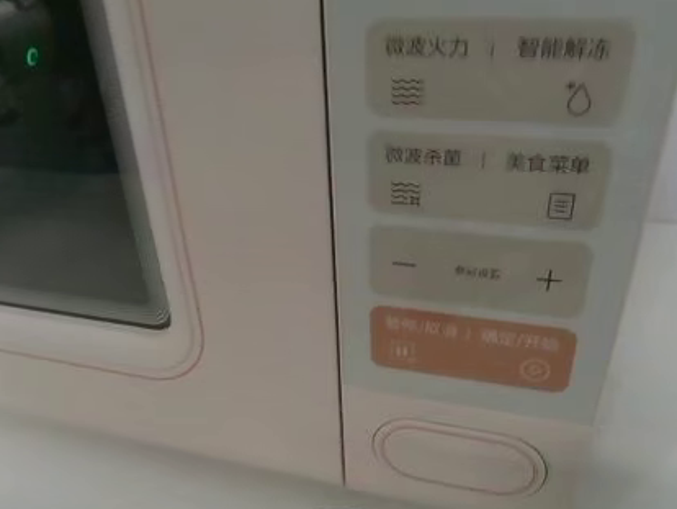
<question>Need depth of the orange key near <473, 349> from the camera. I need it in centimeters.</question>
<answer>around 19.1 centimeters</answer>
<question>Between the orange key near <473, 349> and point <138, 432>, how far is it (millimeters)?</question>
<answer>around 150 millimeters</answer>
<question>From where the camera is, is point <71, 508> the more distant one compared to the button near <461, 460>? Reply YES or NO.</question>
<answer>YES</answer>
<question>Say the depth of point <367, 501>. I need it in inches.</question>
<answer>around 10.0 inches</answer>
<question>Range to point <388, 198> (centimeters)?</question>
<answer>around 17.6 centimeters</answer>
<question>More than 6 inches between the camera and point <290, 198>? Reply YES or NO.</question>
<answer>YES</answer>
